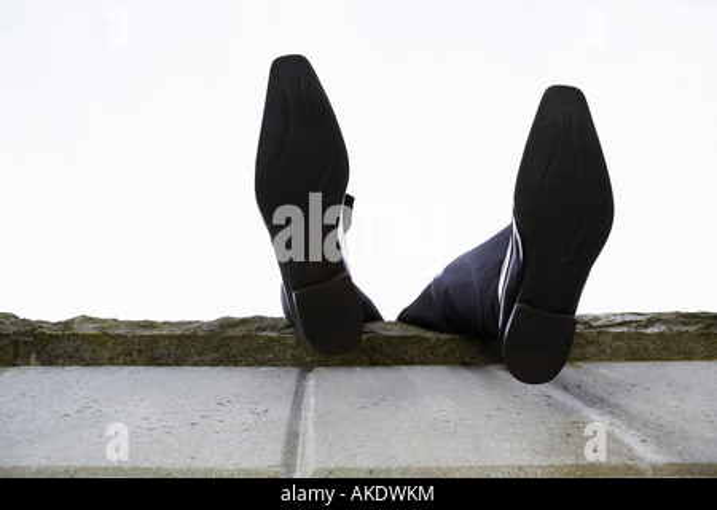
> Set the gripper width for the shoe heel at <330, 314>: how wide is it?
6.9 cm.
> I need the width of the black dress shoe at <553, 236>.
9.0 cm.
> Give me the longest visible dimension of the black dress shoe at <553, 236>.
29.4 cm.
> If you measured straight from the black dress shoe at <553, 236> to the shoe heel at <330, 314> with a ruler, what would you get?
24.4 cm.
